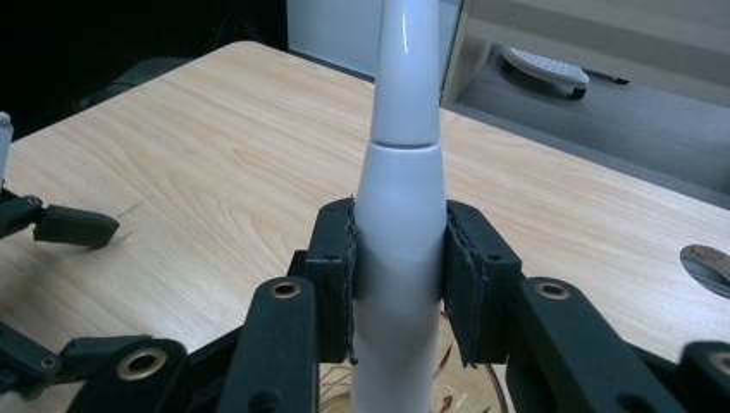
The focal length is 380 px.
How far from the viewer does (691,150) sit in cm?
134.1

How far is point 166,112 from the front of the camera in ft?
1.211

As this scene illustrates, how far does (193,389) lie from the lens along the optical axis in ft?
0.198

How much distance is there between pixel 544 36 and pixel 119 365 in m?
1.281

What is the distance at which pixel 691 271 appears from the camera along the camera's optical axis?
0.911 feet

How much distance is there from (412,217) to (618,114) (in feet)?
5.753

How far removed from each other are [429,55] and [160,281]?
23.7 centimetres

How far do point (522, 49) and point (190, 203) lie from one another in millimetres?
1148

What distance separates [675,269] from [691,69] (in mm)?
1017

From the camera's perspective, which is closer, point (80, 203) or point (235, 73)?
point (80, 203)

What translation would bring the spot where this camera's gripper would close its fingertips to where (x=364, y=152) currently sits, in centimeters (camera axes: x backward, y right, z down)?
(-23.4, -0.9, -5.6)

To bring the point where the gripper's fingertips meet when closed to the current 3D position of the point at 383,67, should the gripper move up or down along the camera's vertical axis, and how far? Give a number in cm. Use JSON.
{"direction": "up", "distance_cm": 3.6}

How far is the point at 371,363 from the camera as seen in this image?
0.100 meters

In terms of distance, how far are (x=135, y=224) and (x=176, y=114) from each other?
5.59 inches

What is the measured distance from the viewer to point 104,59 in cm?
121.6

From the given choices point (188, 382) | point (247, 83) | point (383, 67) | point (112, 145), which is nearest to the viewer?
point (188, 382)

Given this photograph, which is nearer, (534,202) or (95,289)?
(95,289)

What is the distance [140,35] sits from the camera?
127.5 cm

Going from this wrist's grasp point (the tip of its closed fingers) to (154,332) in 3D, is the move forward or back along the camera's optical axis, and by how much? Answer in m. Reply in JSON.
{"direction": "forward", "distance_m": 0.108}

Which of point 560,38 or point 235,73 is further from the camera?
point 560,38

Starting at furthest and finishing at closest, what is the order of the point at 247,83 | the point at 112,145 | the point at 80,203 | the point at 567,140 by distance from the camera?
the point at 567,140 > the point at 247,83 > the point at 112,145 > the point at 80,203

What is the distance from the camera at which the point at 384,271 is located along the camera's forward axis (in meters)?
0.088

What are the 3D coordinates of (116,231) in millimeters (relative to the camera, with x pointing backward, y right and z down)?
(-269, -179, 18)

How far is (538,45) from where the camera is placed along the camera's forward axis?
1.106m

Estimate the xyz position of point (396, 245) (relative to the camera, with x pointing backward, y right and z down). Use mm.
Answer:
(-86, 7, 9)

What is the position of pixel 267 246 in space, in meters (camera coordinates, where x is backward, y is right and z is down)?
(-0.268, -0.069, 0.029)

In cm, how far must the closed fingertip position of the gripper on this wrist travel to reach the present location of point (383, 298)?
2.7
